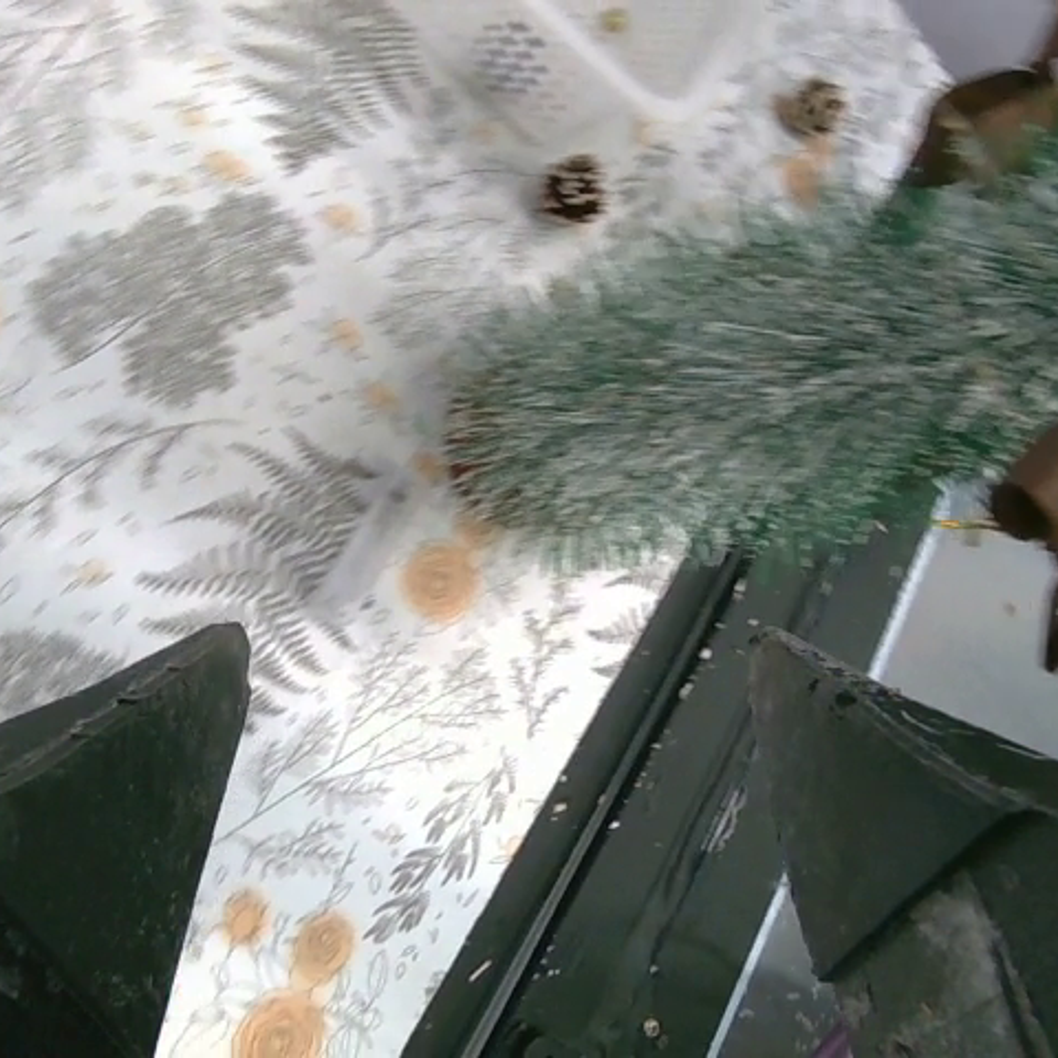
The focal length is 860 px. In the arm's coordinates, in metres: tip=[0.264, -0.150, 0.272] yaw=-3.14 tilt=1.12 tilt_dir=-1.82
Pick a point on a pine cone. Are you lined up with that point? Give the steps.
Pine cone: at (576, 197)
Spot straight below the gripper: (225, 682)
Offset right in the image ≈ 0.161 m
Offset up in the image ≈ 0.267 m
Image right, in the arm's axes = (cos(yaw), sin(yaw)) = (cos(-3.14), sin(-3.14)) = (-1.000, -0.002)
Image up, in the arm's axes = (-sin(yaw), cos(yaw)) = (0.002, -1.000)
Move = offset right × image right + offset up × image up = 0.161 × (-1.000, -0.002) + 0.267 × (0.002, -1.000) = (-0.160, -0.267) m
Target = tip + move = (0.264, -0.150) + (-0.160, -0.267) = (0.104, -0.417) m
Distance to move = √((-0.160)² + (-0.267)²) = 0.311 m
Lined up (within 0.02 m)? 0.311 ≥ 0.02, so no
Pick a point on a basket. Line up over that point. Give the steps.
Basket: at (560, 67)
Spot straight below the gripper: (225, 682)
Offset right in the image ≈ 0.121 m
Offset up in the image ≈ 0.298 m
Image right, in the arm's axes = (cos(yaw), sin(yaw)) = (cos(-3.14), sin(-3.14)) = (-1.000, -0.002)
Image up, in the arm's axes = (-sin(yaw), cos(yaw)) = (0.002, -1.000)
Move = offset right × image right + offset up × image up = 0.121 × (-1.000, -0.002) + 0.298 × (0.002, -1.000) = (-0.120, -0.298) m
Target = tip + move = (0.264, -0.150) + (-0.120, -0.298) = (0.144, -0.448) m
Distance to move = √((-0.120)² + (-0.298)²) = 0.321 m
Lined up before moving (within 0.02 m)? 0.321 ≥ 0.02, so no
